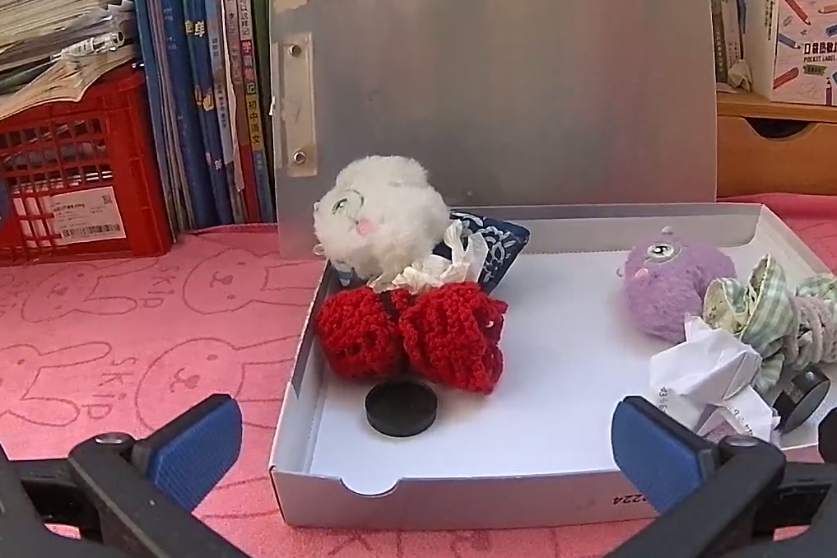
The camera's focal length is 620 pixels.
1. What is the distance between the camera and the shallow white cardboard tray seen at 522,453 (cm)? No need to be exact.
26 centimeters
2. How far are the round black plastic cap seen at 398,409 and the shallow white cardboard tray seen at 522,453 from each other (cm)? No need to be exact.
6 centimeters
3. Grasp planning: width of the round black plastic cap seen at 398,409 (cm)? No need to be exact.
3 centimeters
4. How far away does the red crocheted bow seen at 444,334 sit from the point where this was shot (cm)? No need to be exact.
28 centimeters
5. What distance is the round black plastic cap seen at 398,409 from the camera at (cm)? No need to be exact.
28 centimeters
